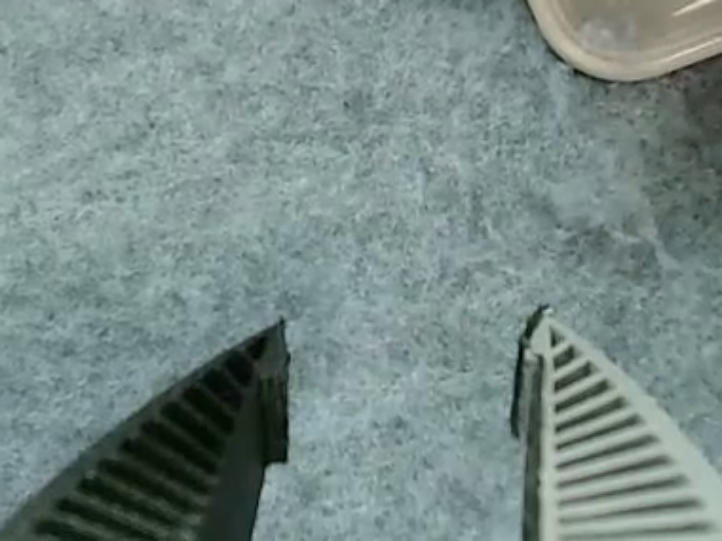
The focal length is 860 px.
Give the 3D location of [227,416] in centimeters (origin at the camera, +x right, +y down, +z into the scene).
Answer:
(-1.7, 1.9, 11.2)

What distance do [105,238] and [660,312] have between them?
11.3cm

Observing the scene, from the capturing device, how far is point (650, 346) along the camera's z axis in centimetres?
16.9

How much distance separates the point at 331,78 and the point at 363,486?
0.273 ft

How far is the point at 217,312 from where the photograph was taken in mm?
174

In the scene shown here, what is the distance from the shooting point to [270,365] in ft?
0.405

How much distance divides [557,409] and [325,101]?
0.310 ft

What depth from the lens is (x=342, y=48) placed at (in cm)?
18.0

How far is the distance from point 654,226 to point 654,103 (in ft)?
0.083

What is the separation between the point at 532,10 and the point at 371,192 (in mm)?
50

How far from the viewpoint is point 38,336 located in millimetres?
176

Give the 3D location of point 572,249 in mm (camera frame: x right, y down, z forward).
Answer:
(42, -4, 172)

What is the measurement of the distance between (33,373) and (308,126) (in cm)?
7.6

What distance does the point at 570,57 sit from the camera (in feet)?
0.567

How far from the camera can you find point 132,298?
176 millimetres

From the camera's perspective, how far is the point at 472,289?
0.172 m

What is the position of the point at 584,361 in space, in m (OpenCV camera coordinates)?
(0.029, 0.012, 0.115)

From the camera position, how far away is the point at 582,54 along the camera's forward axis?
6.73 inches
